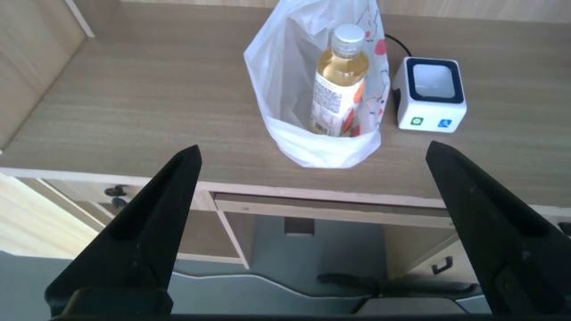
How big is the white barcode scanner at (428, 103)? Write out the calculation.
True size ≈ 11.8 cm
Edge pixels: (427, 130), (431, 59)
Size in pixels = sqrt((431 - 427)^2 + (130 - 59)^2) = 71 px
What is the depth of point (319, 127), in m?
0.451
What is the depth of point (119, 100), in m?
0.516
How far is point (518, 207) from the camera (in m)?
0.086
